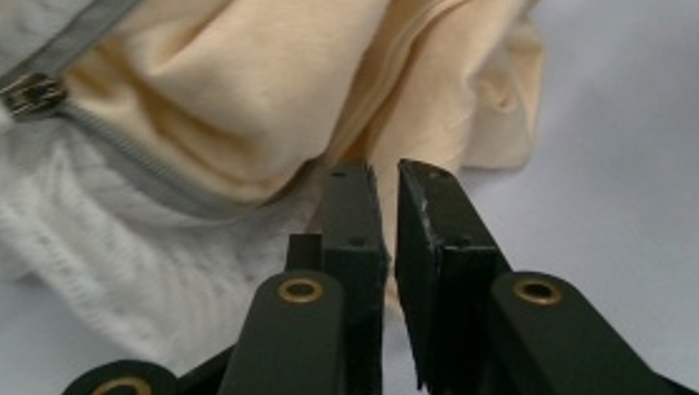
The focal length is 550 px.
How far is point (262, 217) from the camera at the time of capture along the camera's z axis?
14.0 centimetres

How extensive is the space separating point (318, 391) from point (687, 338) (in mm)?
176

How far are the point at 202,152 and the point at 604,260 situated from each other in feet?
0.472

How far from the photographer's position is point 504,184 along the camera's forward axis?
193mm

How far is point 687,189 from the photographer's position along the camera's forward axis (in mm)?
217

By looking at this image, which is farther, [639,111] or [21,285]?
[639,111]

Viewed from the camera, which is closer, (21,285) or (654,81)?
(21,285)

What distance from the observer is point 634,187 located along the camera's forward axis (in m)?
0.210

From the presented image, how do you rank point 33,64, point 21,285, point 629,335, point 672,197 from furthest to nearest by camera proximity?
point 672,197 > point 629,335 > point 21,285 > point 33,64

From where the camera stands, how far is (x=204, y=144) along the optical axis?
112 millimetres

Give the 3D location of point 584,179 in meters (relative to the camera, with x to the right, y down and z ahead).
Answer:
(0.087, -0.006, 0.204)

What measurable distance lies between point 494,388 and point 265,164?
0.067m

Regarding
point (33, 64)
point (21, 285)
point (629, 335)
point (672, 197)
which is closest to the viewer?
point (33, 64)

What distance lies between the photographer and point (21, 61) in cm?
10.6

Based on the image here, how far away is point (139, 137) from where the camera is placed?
0.378 feet

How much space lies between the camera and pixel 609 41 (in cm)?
24.8

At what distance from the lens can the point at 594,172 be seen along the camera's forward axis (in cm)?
20.8

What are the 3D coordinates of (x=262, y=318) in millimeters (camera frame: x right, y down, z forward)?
(-10, 14, 63)

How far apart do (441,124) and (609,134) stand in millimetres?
109

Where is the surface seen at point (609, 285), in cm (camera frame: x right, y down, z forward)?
(8.7, 2.9, 18.5)

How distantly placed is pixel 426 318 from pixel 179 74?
6.9cm

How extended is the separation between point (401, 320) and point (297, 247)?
0.079 meters
